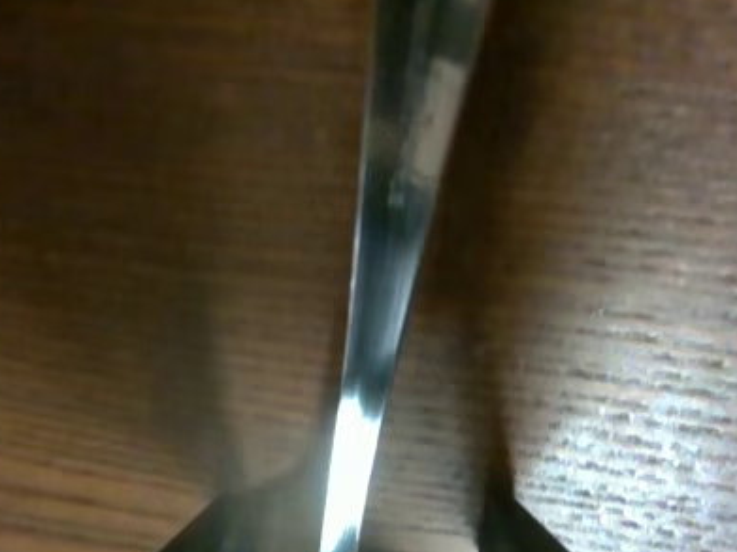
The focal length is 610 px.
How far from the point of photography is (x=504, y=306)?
82mm

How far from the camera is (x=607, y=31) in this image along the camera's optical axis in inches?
2.67

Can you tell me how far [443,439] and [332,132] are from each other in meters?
0.048

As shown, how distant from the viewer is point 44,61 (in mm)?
76

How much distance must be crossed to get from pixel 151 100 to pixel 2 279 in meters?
0.038

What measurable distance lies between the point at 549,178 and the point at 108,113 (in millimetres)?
56

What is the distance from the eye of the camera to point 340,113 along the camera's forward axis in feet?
0.245

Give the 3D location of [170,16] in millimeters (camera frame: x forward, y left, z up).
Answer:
(72, 23, 31)

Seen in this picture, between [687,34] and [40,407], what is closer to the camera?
[687,34]

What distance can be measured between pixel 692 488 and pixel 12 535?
0.120 meters

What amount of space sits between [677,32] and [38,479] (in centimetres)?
11.9

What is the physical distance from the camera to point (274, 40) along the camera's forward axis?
0.072 metres

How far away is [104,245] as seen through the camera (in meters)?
0.085

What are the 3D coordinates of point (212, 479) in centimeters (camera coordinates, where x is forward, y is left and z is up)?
(10.1, 2.6, -3.4)

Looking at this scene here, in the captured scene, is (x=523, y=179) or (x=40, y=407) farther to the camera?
(x=40, y=407)

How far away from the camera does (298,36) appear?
0.071 metres

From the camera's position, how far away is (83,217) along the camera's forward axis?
0.276 ft

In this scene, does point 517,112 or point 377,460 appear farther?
point 377,460

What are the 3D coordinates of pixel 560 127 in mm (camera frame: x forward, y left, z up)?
(72, -22, 17)

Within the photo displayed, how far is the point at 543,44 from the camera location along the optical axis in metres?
0.069
